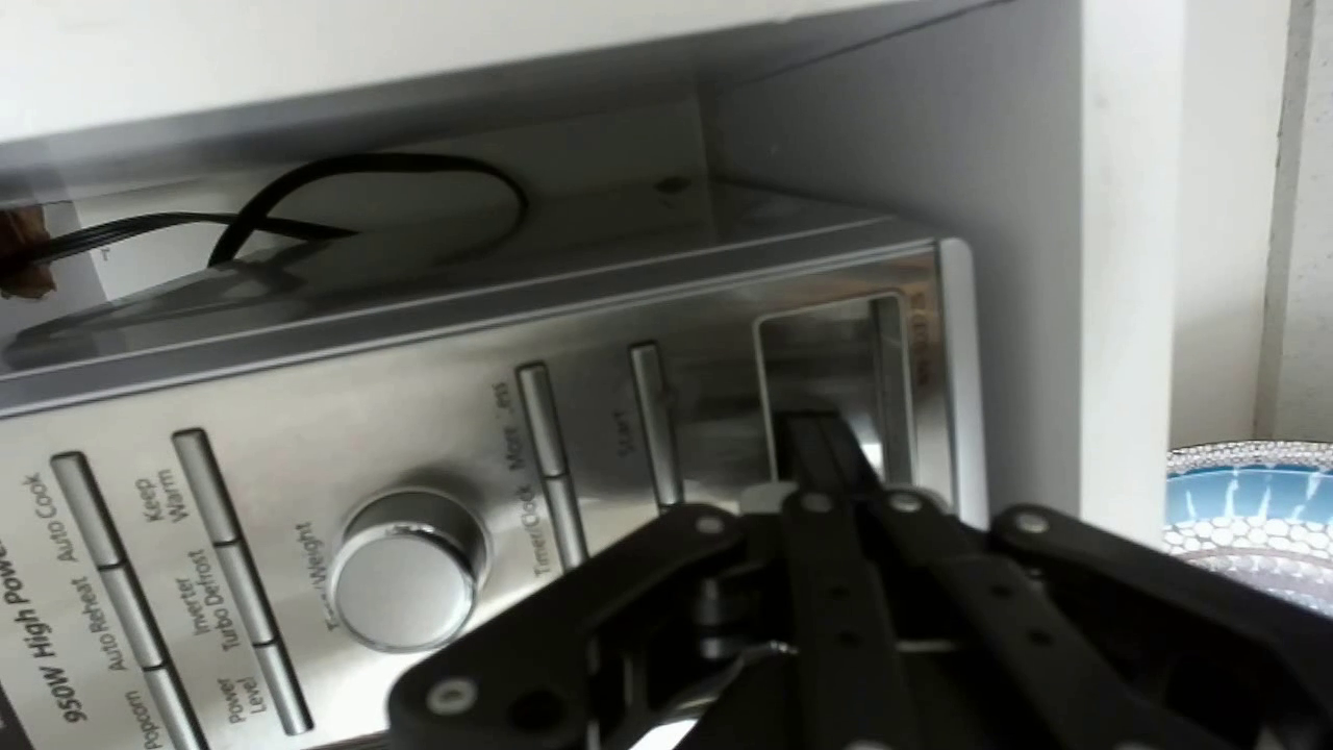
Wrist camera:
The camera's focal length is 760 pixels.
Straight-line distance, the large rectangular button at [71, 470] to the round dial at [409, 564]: 6 cm.
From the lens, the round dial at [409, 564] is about 13 cm away.
